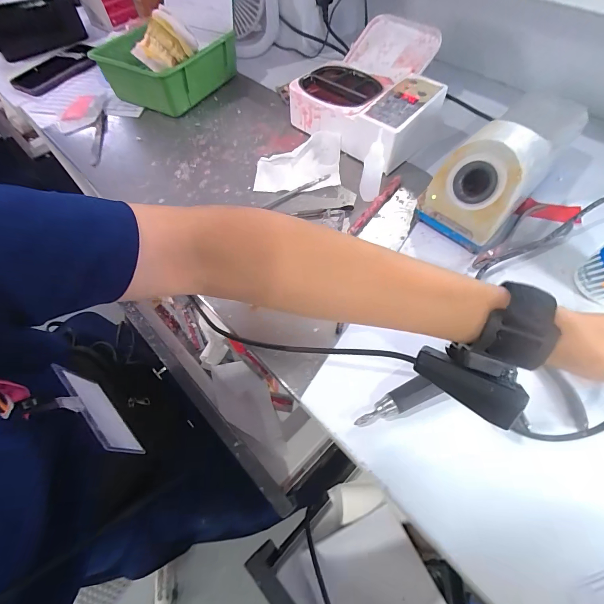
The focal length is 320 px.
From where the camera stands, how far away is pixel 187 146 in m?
0.47

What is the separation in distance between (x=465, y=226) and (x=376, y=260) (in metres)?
0.20

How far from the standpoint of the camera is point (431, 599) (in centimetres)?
30.3

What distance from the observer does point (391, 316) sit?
0.21 m

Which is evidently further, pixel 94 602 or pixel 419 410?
pixel 94 602

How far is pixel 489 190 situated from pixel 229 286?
268 mm

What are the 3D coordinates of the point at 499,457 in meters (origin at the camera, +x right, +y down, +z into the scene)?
(0.156, 0.123, 0.253)

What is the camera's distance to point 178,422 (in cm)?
54.3

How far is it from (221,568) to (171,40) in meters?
1.19

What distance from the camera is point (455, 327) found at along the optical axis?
0.626ft

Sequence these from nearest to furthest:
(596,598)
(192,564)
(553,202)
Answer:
(596,598) → (553,202) → (192,564)

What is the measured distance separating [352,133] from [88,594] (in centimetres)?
76.0

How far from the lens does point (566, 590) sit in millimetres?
211

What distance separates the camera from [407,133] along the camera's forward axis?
393mm

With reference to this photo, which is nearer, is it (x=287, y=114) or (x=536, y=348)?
(x=536, y=348)

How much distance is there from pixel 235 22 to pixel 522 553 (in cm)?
79.5

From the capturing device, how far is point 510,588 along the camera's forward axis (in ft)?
0.70

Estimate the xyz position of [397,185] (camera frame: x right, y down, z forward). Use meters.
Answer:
(0.120, -0.147, 0.402)

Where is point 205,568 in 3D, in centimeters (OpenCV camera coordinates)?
(-27.0, 74.1, 89.3)

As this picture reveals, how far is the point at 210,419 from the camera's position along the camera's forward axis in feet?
1.20

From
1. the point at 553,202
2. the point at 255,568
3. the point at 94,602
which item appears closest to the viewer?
the point at 255,568

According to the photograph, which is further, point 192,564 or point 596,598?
point 192,564

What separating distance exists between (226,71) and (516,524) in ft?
2.23
